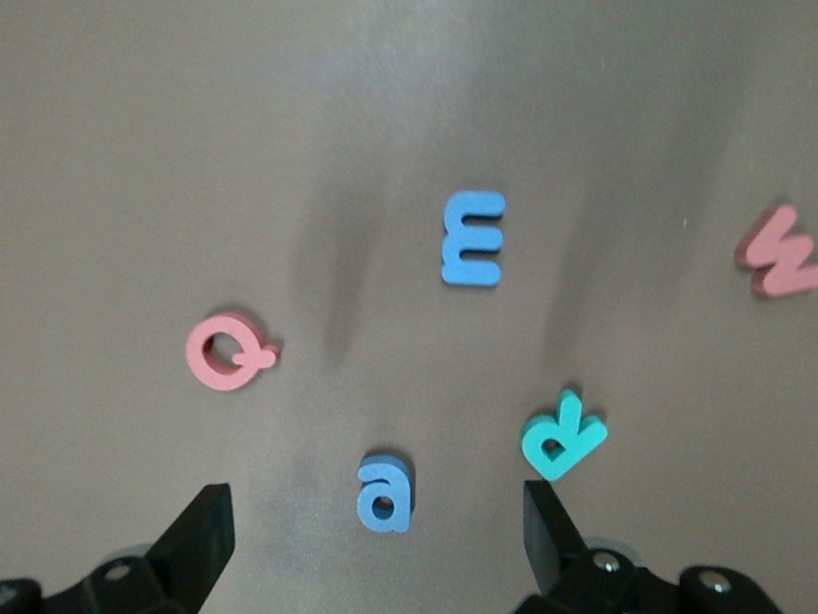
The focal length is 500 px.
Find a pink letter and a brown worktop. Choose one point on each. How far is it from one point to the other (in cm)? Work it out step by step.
Pink letter: at (780, 252), depth ≈ 19.4 cm
Brown worktop: at (152, 141), depth ≈ 20.4 cm
Offset across the image ≈ 25.8 cm
Depth offset = 20.4 − 19.4 = 1.0 cm
Total distance = √(offset across the image² + depth offset²) = √(25.8² + 1.0²) = 25.8 cm
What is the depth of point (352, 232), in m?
0.207
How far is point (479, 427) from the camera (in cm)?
21.8
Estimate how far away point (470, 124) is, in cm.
19.8
